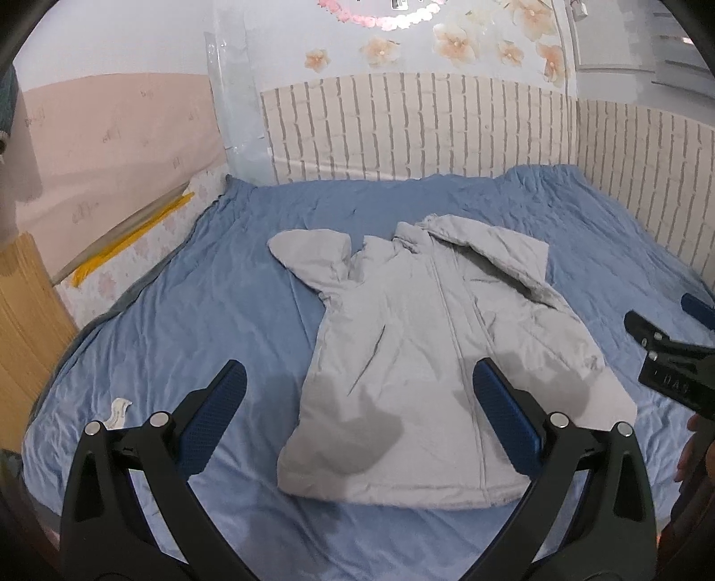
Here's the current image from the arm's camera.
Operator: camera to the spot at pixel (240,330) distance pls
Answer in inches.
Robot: 21.3 inches
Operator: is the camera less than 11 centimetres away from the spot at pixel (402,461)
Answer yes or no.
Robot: no
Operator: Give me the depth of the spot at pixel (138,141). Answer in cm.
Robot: 65.6 centimetres
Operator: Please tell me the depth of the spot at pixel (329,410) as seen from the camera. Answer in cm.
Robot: 31.1 centimetres
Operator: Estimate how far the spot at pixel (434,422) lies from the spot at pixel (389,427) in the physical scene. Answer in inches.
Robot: 2.1 inches
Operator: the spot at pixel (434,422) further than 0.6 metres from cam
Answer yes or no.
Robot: no
